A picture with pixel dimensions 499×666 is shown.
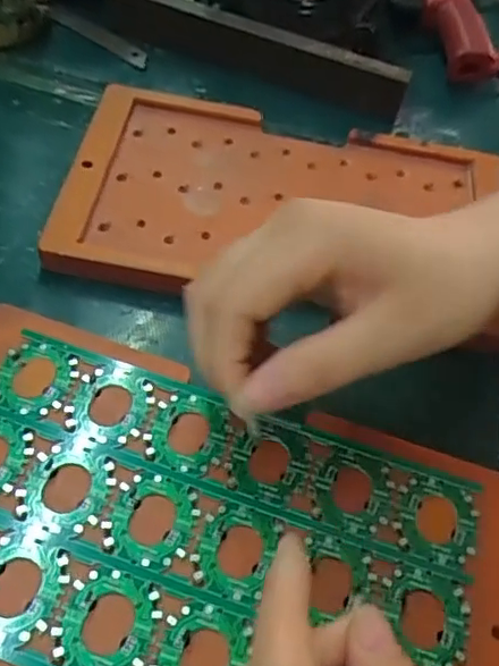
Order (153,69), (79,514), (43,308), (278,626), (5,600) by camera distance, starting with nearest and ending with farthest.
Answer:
(278,626) < (5,600) < (79,514) < (43,308) < (153,69)

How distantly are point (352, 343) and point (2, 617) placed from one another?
14.6cm

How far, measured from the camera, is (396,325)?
0.733 ft

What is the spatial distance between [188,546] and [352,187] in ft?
0.77

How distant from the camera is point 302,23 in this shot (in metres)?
0.48

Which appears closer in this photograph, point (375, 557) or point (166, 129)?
point (375, 557)

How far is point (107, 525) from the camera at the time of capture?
9.40 inches

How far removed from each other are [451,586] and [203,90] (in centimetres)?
33.1

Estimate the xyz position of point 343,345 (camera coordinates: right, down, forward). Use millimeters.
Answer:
(30, 4, 219)

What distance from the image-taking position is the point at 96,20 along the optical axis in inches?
17.72

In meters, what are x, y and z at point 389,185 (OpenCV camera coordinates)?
(0.081, -0.085, 0.391)

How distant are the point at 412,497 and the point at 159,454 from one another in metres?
0.10

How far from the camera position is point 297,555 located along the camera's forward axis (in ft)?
0.57

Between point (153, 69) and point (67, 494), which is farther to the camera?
point (153, 69)

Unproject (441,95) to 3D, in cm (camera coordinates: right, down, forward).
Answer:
(13.2, -16.2, 46.9)

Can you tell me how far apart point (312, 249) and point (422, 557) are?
0.12m

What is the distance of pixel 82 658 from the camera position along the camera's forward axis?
0.21 metres

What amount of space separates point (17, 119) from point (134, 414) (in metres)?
0.22

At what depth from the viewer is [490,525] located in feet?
0.86

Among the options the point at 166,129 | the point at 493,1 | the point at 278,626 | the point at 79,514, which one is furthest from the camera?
the point at 493,1

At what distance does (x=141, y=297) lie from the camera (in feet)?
1.09

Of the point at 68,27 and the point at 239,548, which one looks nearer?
the point at 239,548

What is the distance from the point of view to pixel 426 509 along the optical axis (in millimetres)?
261
